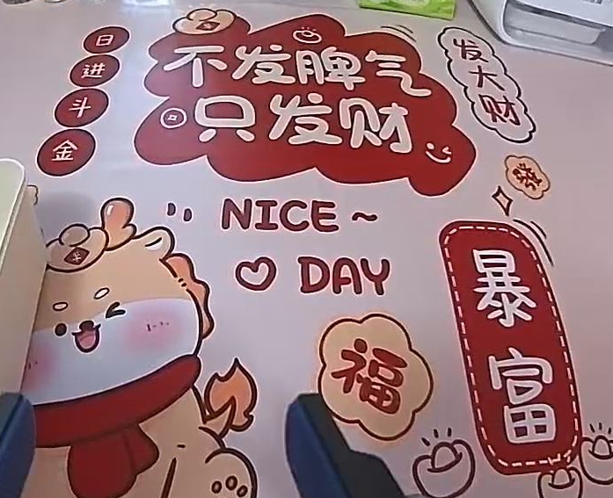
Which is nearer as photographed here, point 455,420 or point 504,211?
point 455,420

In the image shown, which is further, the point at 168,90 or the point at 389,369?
the point at 168,90

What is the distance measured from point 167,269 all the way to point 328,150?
0.607 feet

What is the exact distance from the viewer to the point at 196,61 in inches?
21.71

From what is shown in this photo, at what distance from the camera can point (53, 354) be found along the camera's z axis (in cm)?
33.1

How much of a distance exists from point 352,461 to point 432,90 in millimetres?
519

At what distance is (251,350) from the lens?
0.353 meters

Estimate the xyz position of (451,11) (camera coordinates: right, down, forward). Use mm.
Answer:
(209, -308, 653)

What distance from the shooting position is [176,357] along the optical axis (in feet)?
1.124

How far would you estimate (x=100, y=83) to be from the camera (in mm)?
517

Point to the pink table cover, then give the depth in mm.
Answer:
[333, 203], 440 mm

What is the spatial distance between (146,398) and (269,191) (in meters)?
0.199

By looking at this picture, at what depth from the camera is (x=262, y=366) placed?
0.346m

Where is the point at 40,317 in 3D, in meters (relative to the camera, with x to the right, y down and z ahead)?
(-0.187, 0.049, 0.345)

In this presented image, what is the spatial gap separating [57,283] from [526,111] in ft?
1.658

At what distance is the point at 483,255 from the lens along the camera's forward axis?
0.425 metres

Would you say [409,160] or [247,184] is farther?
[409,160]

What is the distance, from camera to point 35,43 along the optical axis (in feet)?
1.857
